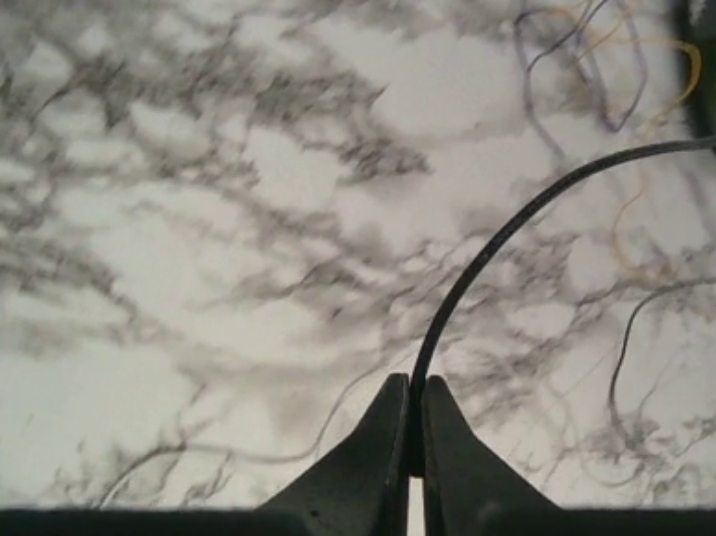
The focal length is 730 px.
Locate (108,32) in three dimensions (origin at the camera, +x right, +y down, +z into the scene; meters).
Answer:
(-0.108, -0.103, 0.330)

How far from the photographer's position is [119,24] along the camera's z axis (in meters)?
0.333

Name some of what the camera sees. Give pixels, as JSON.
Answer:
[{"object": "thin black zip tie", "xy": [481, 265]}, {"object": "wires", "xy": [583, 17]}]

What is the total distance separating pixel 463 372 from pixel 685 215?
1.069ft

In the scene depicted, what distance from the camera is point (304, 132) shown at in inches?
15.29

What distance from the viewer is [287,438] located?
1.189 ft

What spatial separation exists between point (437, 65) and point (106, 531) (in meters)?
0.448

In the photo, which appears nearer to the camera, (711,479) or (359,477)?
(359,477)

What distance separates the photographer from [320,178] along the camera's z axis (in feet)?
1.285

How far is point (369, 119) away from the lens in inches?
16.40

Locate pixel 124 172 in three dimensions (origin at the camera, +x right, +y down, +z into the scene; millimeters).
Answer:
(-101, -41, 328)

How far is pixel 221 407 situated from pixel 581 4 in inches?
16.78

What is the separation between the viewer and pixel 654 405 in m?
0.574

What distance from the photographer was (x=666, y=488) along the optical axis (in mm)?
573

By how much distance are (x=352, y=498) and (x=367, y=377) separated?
0.316 m

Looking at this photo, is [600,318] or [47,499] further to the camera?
[600,318]

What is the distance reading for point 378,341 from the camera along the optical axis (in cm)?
40.4

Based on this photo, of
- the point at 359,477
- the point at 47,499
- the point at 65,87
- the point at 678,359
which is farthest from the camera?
the point at 678,359
